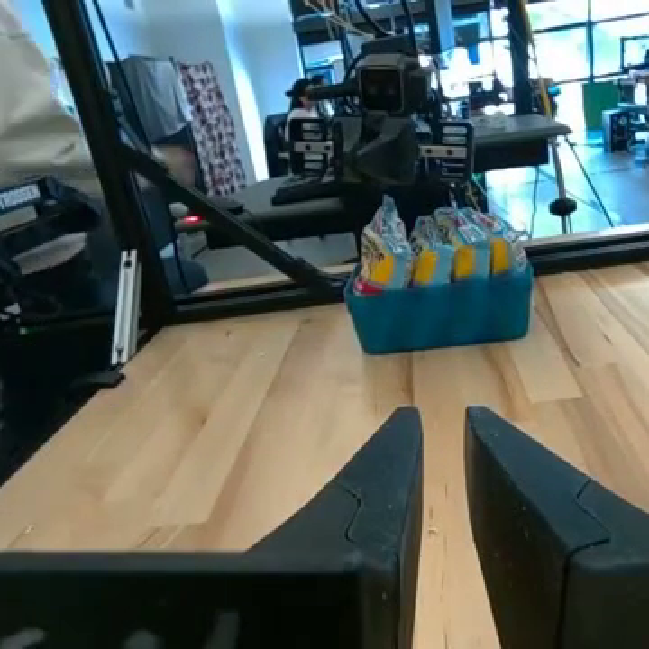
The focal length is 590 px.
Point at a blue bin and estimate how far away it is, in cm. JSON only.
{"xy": [475, 312], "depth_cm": 56.0}
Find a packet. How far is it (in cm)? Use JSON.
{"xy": [386, 253], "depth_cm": 54.4}
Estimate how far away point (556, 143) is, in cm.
104.0
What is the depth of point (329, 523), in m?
0.063
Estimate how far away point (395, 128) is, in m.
0.530
